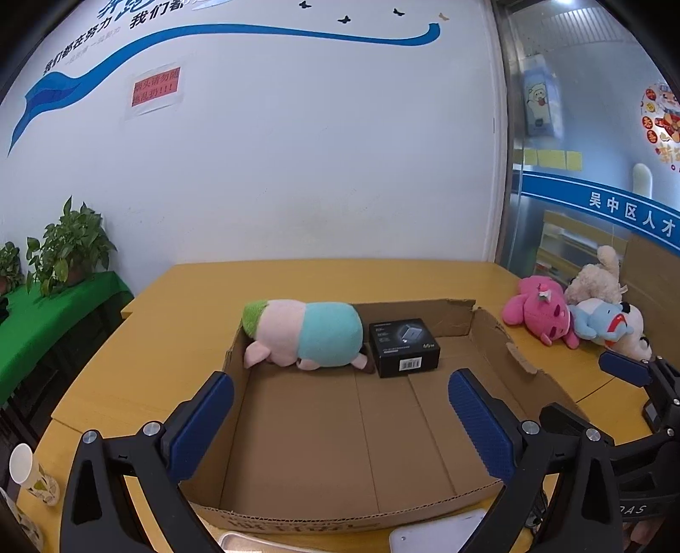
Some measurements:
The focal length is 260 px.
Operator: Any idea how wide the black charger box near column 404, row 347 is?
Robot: approximately 106 millimetres
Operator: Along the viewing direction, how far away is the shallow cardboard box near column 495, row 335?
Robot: approximately 409 millimetres
